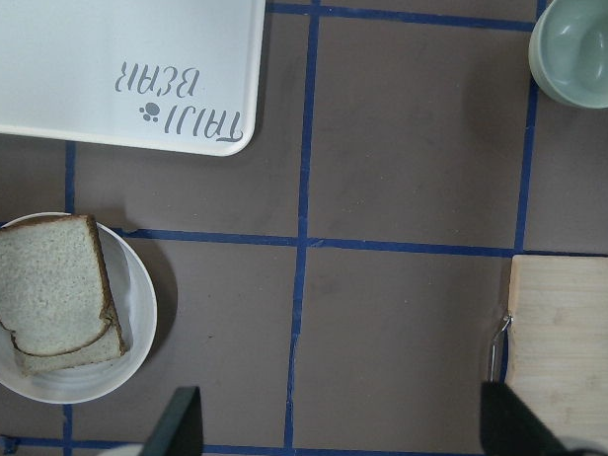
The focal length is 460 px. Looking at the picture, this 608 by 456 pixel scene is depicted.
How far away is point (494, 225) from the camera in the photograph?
1.624 feet

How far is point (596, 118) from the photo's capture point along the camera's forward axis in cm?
48.8

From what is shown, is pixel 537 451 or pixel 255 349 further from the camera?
pixel 255 349

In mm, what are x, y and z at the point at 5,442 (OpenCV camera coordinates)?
(-326, 234, 495)

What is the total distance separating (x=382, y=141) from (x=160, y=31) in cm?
25.1

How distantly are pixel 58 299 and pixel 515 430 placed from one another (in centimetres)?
44.4

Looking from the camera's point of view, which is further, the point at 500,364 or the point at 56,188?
the point at 500,364

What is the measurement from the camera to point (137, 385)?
0.501m

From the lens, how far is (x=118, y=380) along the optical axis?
0.473m

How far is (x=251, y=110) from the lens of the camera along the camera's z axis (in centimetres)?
46.9

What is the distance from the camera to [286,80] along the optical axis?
0.472 m

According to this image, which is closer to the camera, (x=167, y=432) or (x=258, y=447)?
(x=167, y=432)

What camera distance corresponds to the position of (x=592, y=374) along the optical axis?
495 mm

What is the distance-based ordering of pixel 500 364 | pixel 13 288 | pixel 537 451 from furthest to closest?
1. pixel 500 364
2. pixel 13 288
3. pixel 537 451

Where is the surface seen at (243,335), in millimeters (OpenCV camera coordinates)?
(-66, 116, 498)

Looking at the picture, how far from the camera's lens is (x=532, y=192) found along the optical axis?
0.493m

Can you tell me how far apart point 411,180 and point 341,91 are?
118 mm

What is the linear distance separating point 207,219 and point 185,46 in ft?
0.577

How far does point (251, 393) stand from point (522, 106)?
42.4 cm

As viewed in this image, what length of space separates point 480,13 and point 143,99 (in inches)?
14.03

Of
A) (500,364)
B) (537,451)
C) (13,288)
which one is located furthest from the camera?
(500,364)

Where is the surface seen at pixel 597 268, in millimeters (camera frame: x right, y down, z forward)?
(314, 44, 490)

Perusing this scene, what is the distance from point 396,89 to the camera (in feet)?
1.566
